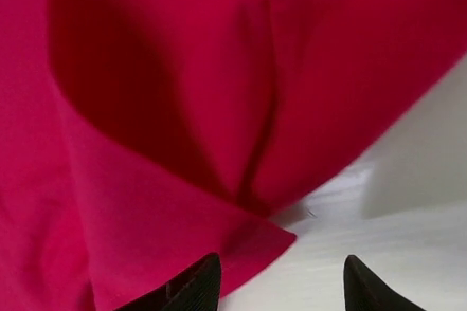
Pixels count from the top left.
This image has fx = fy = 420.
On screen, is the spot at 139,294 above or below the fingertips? below
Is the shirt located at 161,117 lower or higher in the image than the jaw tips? higher
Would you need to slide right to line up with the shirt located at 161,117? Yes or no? no
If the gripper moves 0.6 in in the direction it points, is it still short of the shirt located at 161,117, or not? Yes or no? yes
